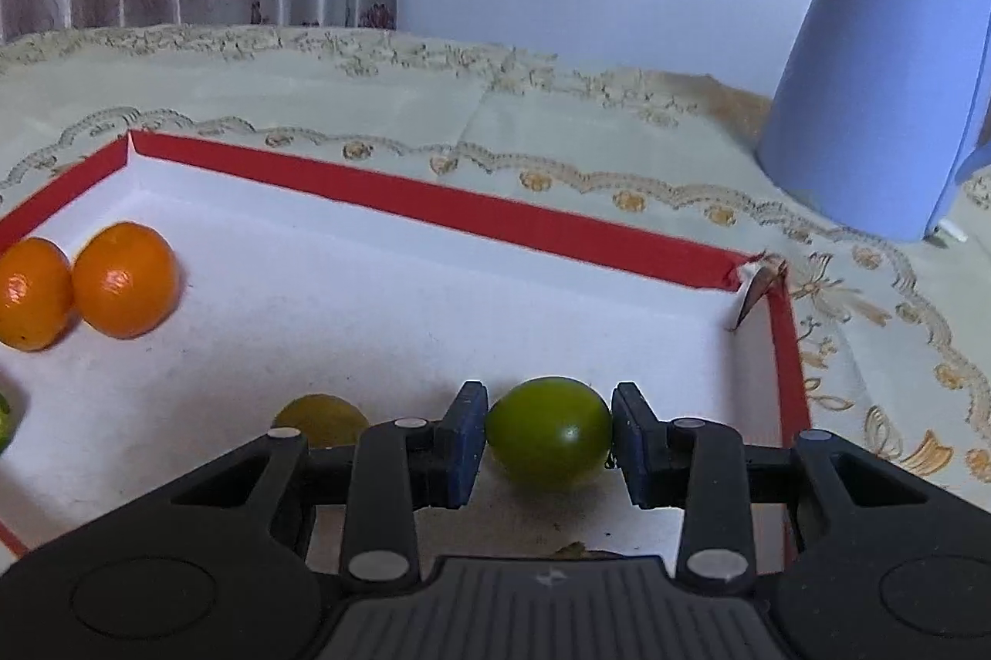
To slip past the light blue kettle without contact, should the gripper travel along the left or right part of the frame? Left
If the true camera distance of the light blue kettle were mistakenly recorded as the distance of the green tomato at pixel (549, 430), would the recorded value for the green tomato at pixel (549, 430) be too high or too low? Too high
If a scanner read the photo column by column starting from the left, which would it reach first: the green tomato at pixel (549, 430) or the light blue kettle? The green tomato
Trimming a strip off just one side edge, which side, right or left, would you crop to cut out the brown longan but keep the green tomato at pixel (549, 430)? Left
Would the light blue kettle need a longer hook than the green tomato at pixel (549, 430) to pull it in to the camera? Yes
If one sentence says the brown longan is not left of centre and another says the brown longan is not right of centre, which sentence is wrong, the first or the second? The first
